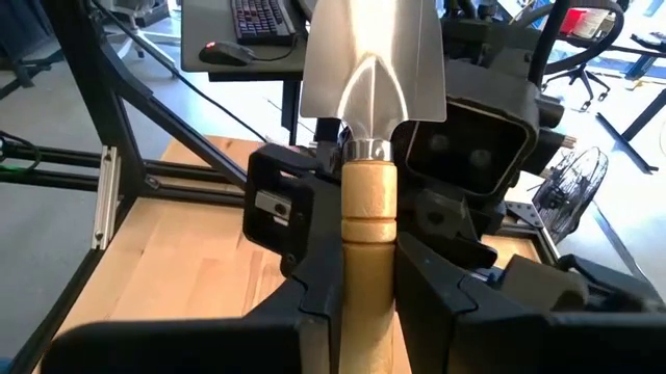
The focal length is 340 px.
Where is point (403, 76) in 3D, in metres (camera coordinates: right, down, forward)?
(0.019, -0.033, 0.101)

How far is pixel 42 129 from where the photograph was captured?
1894 millimetres

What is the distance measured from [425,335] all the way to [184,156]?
653 millimetres

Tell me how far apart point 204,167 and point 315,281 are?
23.68 inches

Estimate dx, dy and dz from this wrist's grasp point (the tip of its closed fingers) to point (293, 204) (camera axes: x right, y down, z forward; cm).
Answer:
(-3.1, -1.1, 4.7)

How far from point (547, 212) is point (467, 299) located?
6.018 feet

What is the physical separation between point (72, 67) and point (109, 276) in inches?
10.98

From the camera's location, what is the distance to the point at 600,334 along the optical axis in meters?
0.036

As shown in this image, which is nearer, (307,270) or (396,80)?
(307,270)

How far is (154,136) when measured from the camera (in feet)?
2.056

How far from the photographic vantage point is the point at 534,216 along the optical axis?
0.658m

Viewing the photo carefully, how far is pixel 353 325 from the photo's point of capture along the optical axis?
9.5cm

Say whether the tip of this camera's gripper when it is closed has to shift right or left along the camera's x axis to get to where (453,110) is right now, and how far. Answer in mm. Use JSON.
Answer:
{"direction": "right", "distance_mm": 39}

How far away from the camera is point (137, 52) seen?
2.533 metres

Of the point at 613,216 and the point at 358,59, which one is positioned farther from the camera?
the point at 613,216

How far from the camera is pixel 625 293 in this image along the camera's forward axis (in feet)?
0.451

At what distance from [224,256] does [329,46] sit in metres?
0.479

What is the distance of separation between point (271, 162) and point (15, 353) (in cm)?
47.3

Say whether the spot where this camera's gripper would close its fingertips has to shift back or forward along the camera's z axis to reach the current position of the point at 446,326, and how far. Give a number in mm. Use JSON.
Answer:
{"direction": "back", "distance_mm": 47}

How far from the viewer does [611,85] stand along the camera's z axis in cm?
329.6

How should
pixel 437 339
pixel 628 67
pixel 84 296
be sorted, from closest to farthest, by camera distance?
pixel 437 339
pixel 84 296
pixel 628 67

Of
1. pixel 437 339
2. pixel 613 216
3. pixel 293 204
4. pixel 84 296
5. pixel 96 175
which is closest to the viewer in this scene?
pixel 437 339

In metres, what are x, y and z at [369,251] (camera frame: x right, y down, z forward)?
(0.008, 0.018, 0.093)

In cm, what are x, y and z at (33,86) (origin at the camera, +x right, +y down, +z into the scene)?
(-197.3, -64.9, 216.2)

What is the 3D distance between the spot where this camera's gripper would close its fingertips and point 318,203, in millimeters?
38

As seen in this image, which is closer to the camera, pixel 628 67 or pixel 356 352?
pixel 356 352

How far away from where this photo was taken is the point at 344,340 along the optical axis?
3.77 inches
